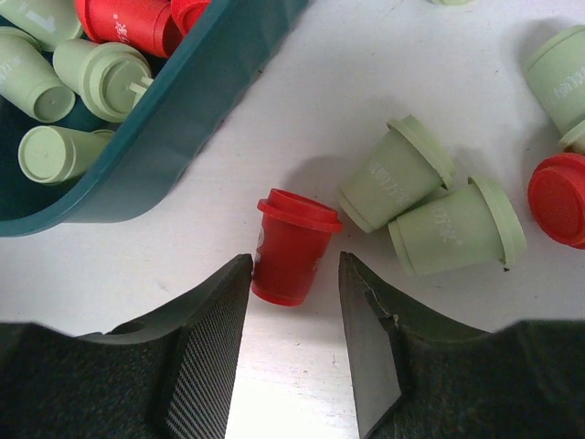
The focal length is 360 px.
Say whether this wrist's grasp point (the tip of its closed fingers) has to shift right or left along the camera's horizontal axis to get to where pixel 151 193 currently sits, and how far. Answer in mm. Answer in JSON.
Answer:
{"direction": "left", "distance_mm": 59}

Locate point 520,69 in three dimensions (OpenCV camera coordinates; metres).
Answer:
(0.099, -0.067, 0.156)

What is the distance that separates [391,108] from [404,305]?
10.7cm

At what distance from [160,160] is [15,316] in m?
0.133

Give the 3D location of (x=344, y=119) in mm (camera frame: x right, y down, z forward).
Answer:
(23, -48, 169)

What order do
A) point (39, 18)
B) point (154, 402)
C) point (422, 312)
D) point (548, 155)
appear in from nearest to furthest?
point (154, 402) → point (422, 312) → point (548, 155) → point (39, 18)

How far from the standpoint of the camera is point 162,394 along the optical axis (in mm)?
59

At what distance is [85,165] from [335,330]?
13.0 centimetres

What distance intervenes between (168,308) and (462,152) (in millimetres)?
135

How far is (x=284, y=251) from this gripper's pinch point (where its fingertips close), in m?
0.014

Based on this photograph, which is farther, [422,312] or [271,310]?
[271,310]

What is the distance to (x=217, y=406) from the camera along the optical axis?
0.094 meters

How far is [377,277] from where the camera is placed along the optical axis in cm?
11.3

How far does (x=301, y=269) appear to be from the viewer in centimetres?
13.9

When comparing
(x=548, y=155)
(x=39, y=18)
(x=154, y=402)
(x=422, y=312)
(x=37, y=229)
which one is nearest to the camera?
(x=154, y=402)

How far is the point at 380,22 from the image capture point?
17.0cm

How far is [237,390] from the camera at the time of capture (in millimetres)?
165

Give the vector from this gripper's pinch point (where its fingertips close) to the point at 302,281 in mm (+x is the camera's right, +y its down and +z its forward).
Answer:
(8, 6, -7)

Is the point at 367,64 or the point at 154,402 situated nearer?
the point at 154,402

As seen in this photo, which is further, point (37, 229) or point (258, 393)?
point (258, 393)

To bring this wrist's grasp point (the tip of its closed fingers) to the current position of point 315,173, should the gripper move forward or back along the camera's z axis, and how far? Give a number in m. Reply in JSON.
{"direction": "forward", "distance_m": 0.020}

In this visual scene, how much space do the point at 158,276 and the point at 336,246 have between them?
90 mm

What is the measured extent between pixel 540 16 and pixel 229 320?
7.16 inches

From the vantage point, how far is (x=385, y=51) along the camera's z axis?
16.8 centimetres

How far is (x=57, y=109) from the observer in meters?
0.185

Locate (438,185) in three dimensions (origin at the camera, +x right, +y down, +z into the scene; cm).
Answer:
(5.3, -1.4, 13.3)

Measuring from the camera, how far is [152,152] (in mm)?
134
